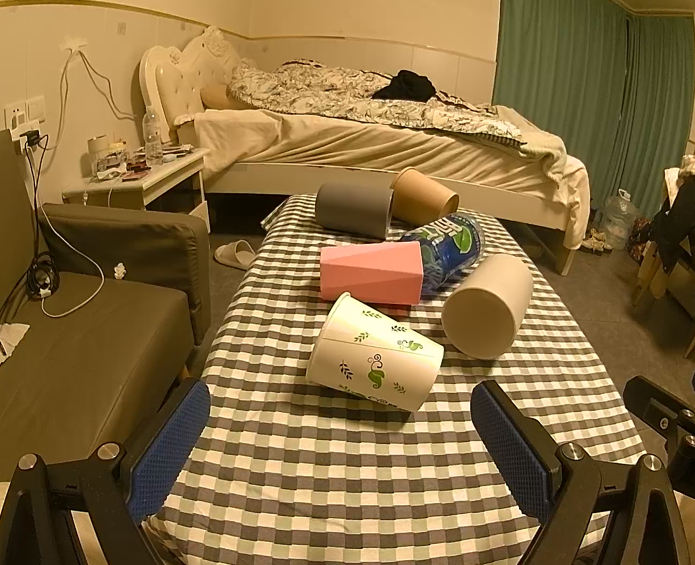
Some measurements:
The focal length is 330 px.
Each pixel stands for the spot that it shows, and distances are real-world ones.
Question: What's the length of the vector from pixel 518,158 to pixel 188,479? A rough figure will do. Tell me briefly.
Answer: Straight-line distance, pixel 518,158 to pixel 188,479: 150 centimetres.

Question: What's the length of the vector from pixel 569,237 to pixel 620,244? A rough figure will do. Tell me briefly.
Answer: Straight-line distance, pixel 569,237 to pixel 620,244: 122 centimetres.

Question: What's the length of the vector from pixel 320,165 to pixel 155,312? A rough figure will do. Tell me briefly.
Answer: Straight-line distance, pixel 320,165 to pixel 155,312: 91 centimetres.

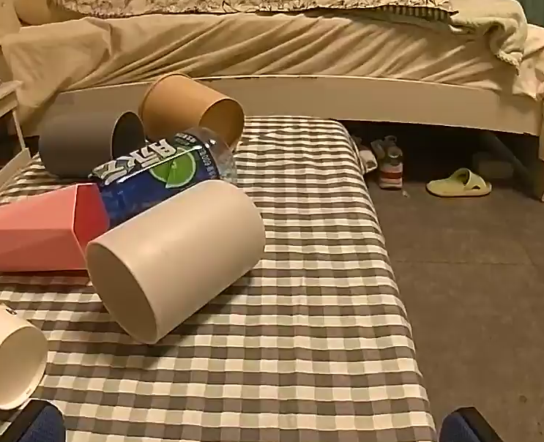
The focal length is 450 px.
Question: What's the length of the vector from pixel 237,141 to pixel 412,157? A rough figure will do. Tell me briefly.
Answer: Straight-line distance, pixel 237,141 to pixel 412,157: 129 centimetres.

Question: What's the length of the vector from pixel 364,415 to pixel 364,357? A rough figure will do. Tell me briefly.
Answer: Straight-line distance, pixel 364,415 to pixel 364,357: 4 centimetres.

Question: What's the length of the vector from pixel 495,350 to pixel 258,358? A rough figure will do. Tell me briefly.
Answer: Straight-line distance, pixel 495,350 to pixel 258,358: 82 centimetres.

